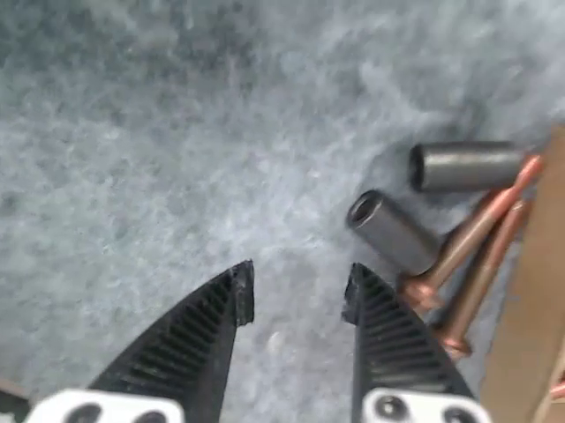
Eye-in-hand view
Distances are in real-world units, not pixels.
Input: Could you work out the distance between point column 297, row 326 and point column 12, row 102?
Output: about 5.5 inches
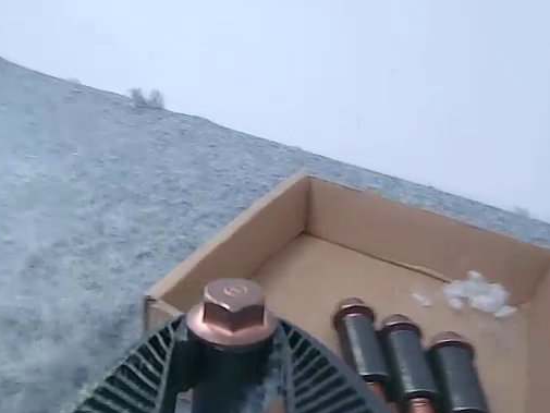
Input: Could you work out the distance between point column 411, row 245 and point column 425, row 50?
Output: about 6.4 inches
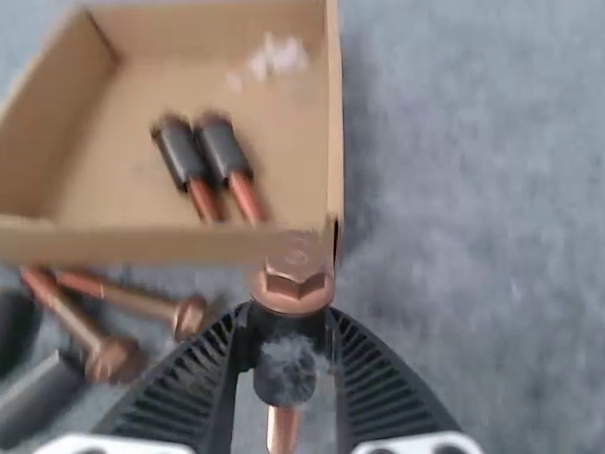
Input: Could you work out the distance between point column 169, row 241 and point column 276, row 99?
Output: about 4.5 inches
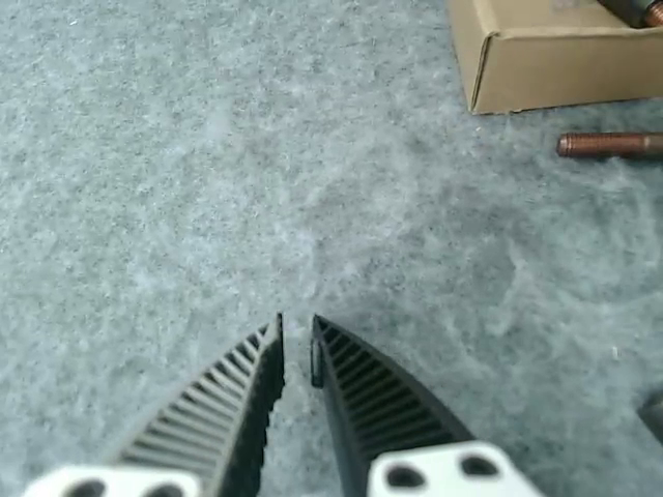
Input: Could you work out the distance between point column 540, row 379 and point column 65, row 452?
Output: about 6.2 inches
